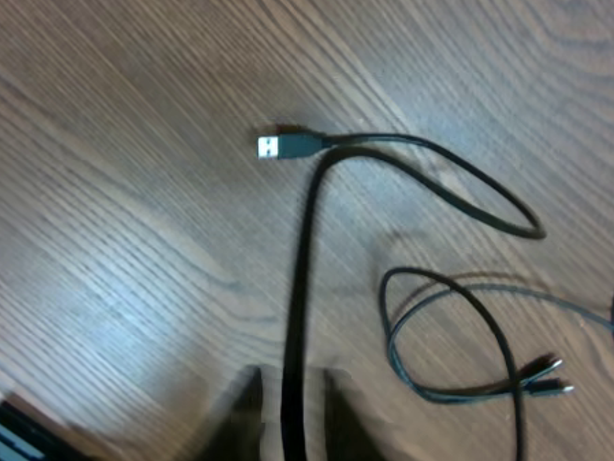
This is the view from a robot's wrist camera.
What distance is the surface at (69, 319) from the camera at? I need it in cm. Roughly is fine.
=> 32 centimetres, roughly.
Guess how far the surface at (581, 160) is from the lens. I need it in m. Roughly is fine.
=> I'd estimate 0.30 metres.
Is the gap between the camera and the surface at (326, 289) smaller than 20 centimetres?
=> no
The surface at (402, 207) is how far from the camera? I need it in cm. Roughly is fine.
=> It's roughly 31 centimetres from the lens.
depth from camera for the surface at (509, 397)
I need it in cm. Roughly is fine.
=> Maybe 36 centimetres.
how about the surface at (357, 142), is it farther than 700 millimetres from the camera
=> no
